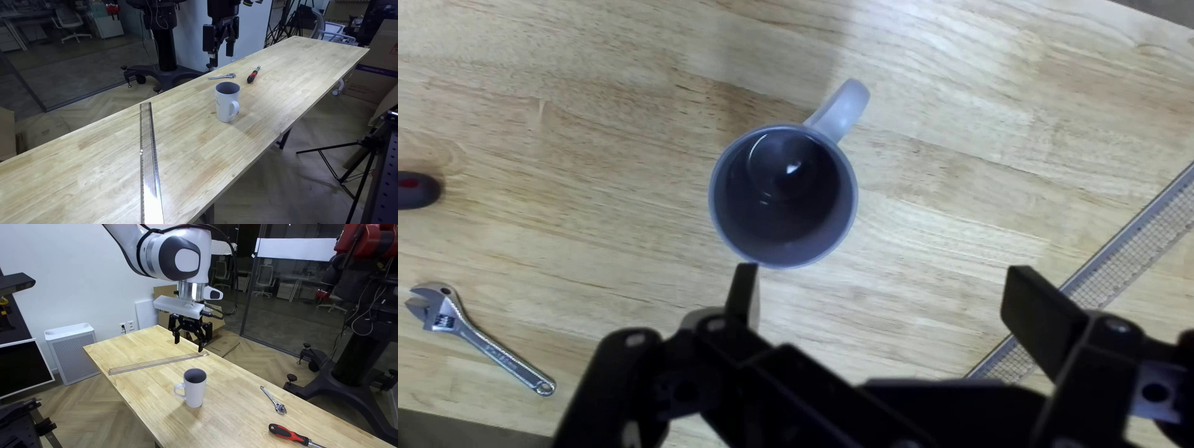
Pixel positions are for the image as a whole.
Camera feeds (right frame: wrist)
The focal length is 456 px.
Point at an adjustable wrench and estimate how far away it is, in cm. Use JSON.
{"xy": [491, 349], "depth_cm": 41.7}
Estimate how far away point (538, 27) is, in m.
0.34
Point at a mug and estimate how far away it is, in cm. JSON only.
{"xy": [784, 233], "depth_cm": 32.1}
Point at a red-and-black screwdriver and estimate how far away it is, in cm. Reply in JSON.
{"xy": [417, 191], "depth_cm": 35.1}
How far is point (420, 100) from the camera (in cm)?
35.5
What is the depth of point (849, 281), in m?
0.41
